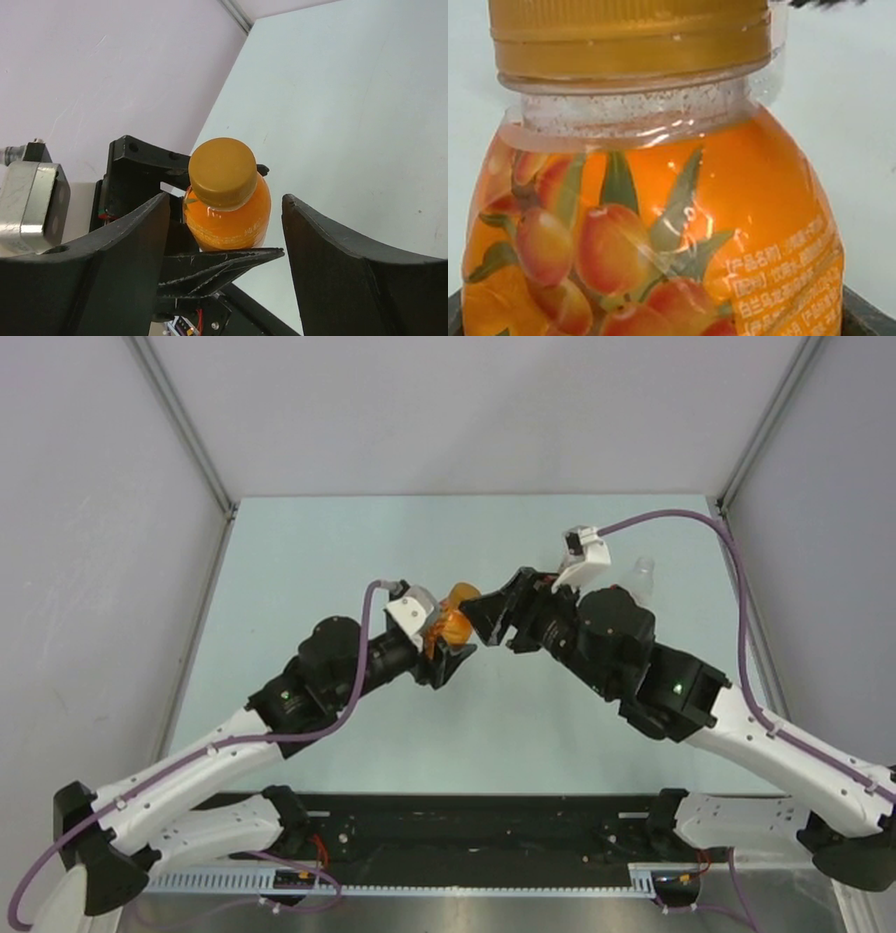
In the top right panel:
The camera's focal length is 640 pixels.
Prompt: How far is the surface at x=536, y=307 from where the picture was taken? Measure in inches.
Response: 3.4

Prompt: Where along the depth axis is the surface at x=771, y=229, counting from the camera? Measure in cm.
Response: 8.9

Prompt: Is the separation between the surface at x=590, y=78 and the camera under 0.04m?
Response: no

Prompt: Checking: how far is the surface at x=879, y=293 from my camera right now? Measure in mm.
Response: 448

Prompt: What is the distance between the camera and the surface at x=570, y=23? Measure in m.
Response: 0.085

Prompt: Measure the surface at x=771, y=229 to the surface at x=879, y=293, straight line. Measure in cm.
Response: 39.1

